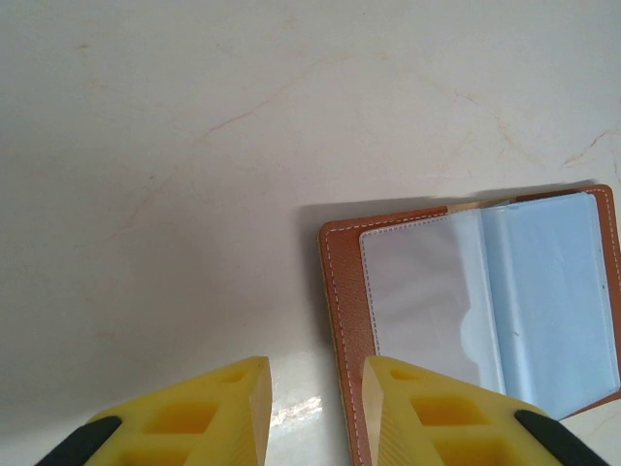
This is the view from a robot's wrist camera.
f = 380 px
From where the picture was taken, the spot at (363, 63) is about 152 mm away.
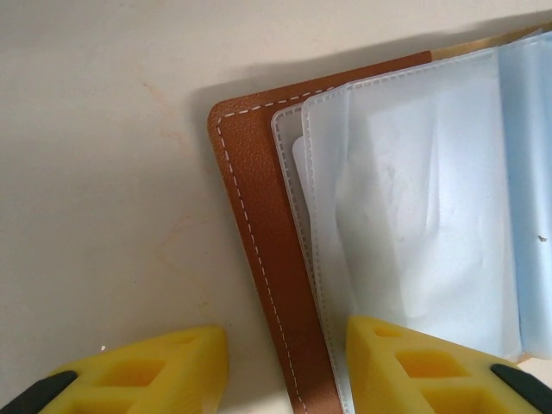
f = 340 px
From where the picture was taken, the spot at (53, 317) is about 78 mm away.
